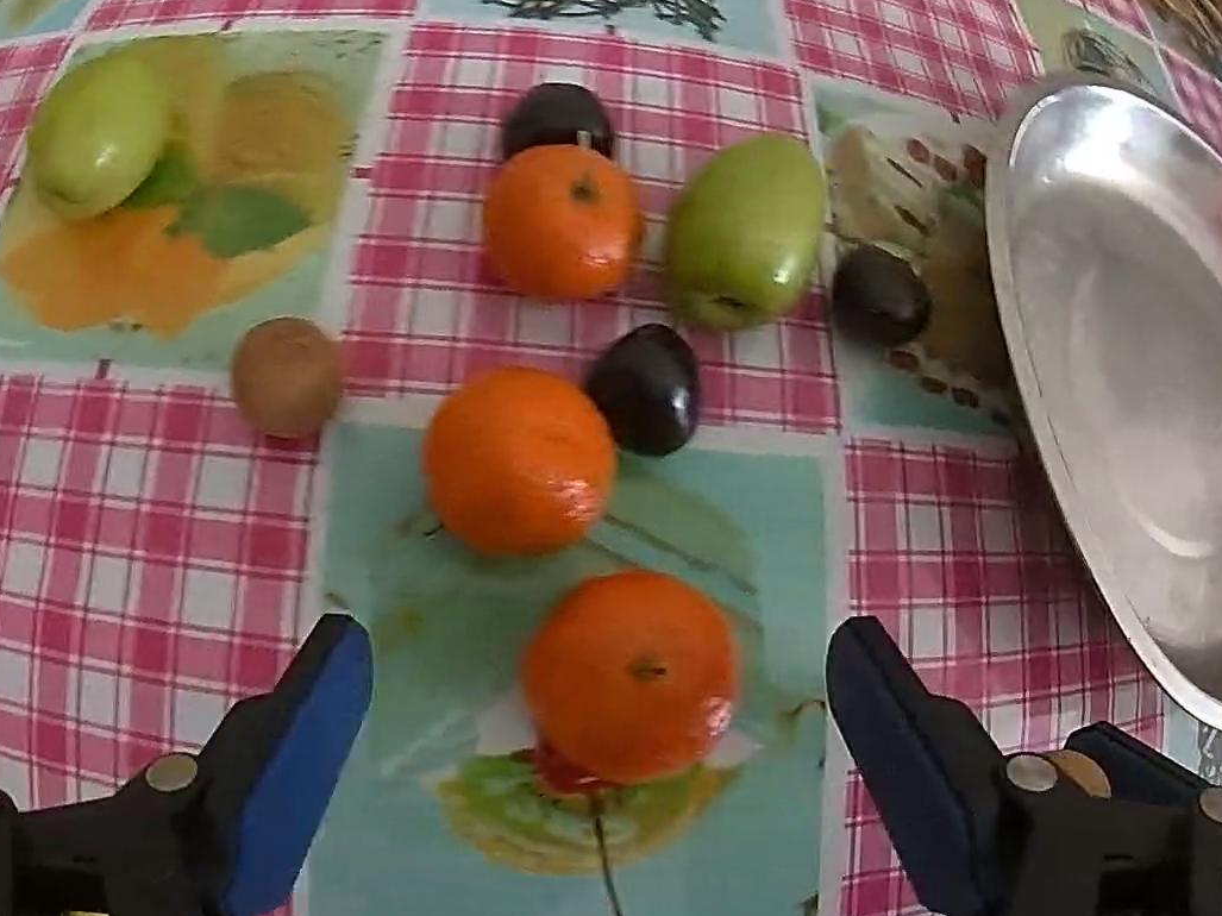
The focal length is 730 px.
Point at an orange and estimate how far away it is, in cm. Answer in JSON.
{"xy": [627, 671], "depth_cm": 11.6}
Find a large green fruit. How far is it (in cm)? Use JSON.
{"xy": [746, 226], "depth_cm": 14.9}
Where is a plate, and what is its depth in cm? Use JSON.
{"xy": [1189, 397], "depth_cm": 20.1}
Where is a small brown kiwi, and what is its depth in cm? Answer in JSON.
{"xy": [289, 371], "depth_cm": 13.5}
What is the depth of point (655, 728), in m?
0.12
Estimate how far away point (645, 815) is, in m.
0.14
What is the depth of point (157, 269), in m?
0.16
